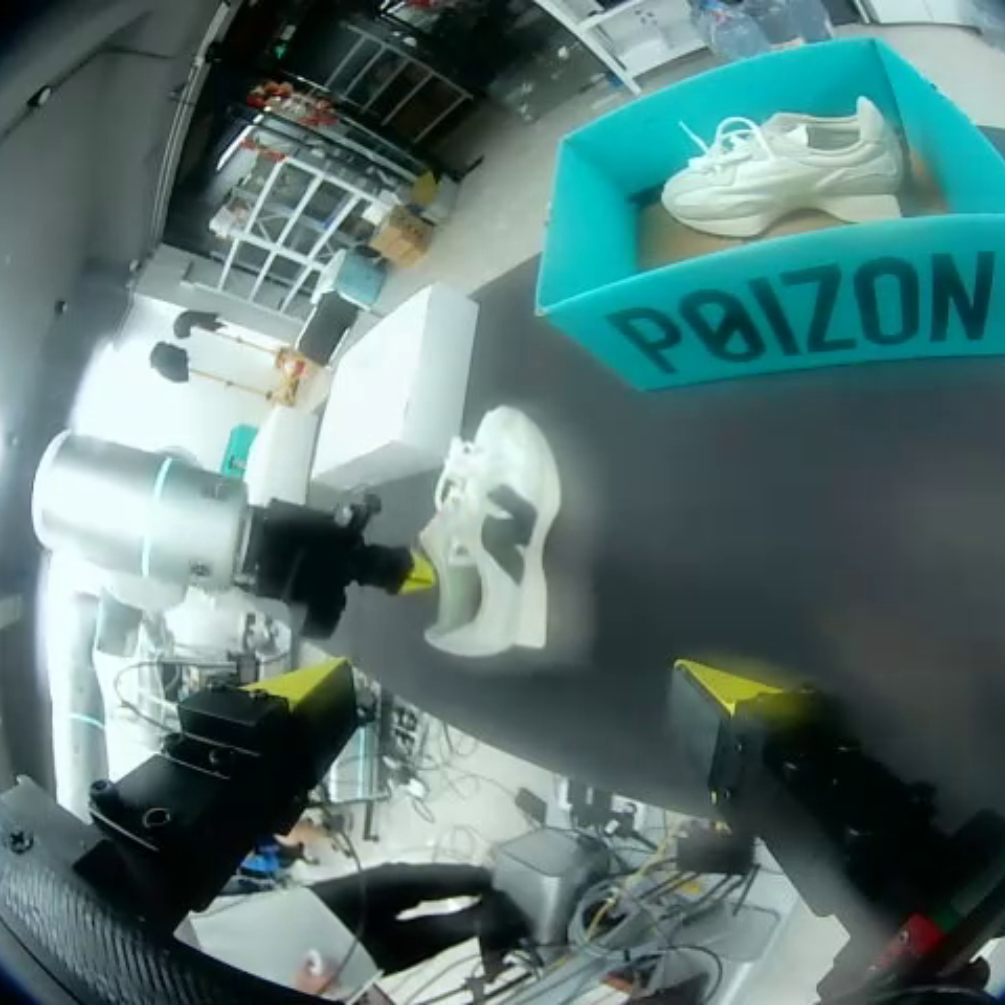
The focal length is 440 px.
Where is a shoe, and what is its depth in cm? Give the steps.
Pixel: (497, 493)
Opposite edges: (427, 525), (546, 537)
Span in the image = sqrt((546 - 427)^2 + (537 - 525)^2) = 120 px
Real span: about 12.7 cm
Distance = focal length * real span / span in the image = 440 * 12.7 / 120 = 46.6 cm
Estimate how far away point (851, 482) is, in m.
0.276
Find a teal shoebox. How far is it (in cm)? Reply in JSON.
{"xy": [779, 298], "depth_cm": 24.2}
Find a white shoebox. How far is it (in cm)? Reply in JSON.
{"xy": [390, 428], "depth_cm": 60.9}
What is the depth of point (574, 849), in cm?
94.5
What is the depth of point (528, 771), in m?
1.320
